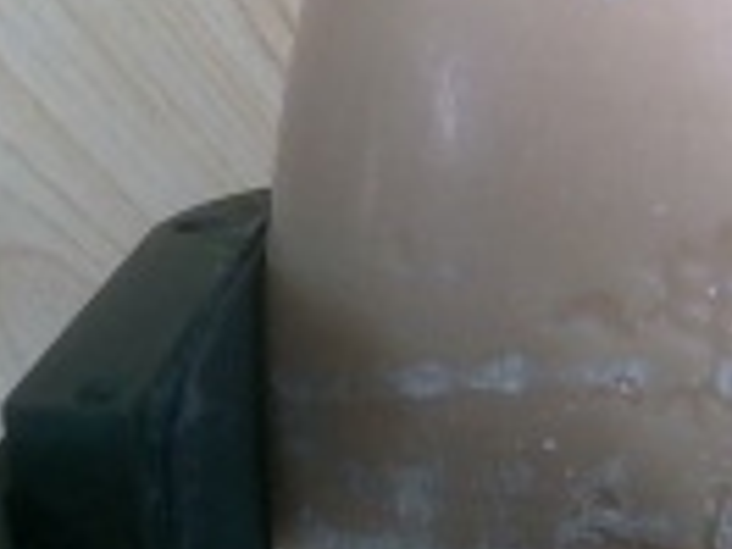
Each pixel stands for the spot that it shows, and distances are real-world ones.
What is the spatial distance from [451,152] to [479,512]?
24 millimetres

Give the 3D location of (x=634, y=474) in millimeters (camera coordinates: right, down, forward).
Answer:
(18, 13, 77)

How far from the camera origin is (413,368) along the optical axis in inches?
3.17

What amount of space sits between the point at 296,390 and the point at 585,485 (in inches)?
0.87

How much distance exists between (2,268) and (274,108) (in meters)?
0.042

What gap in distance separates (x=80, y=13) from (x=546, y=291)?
0.350ft

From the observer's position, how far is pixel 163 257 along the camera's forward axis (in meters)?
0.090

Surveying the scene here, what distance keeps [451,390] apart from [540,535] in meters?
0.011

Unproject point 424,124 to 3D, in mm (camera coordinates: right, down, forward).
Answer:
(4, -9, 76)

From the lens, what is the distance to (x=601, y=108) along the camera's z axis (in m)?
0.072

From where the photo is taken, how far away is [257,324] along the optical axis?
8.9 cm

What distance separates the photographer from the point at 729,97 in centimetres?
7.0

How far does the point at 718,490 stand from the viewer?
77 mm

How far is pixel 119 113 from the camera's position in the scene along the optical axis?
166 mm

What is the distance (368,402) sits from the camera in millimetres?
83

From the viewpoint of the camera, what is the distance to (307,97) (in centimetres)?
8.3

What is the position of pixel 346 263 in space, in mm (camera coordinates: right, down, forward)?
(-1, -1, 82)
